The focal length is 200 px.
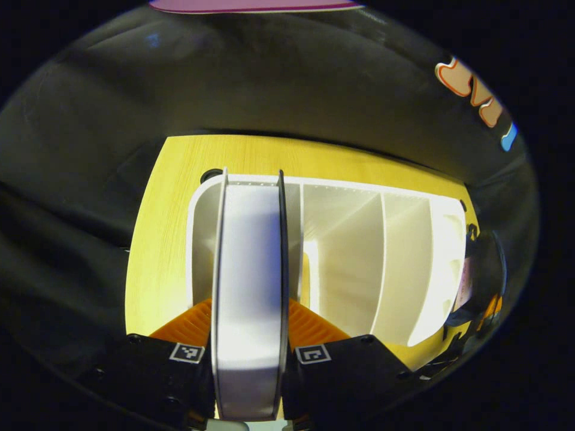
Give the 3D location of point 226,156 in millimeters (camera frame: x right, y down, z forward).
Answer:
(-119, -136, 354)

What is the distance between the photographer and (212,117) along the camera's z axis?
27.3cm

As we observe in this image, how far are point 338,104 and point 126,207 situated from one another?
533 millimetres

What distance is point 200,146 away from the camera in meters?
0.344

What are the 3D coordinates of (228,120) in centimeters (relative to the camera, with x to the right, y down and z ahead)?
(-9.6, -19.3, 29.0)

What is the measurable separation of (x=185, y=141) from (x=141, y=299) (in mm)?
367

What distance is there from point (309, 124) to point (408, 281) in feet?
1.065

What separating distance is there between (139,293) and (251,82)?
41.4cm

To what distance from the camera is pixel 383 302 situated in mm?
238

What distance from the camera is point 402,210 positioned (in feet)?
0.683

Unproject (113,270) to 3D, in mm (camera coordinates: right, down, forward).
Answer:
(-539, 203, 395)

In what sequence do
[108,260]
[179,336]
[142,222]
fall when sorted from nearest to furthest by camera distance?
[179,336], [142,222], [108,260]

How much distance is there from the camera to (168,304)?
0.234m

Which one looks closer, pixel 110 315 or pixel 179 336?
pixel 179 336

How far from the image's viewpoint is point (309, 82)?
0.659 feet

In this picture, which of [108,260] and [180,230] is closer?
[180,230]

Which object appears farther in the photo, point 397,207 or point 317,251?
point 317,251

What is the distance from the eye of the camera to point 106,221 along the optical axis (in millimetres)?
332

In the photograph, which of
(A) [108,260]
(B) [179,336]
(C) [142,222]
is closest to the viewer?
(B) [179,336]

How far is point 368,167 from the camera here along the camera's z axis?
17.32 inches

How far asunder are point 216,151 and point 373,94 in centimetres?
31.7

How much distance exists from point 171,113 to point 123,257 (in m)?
0.528

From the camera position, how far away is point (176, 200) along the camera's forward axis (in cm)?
29.7
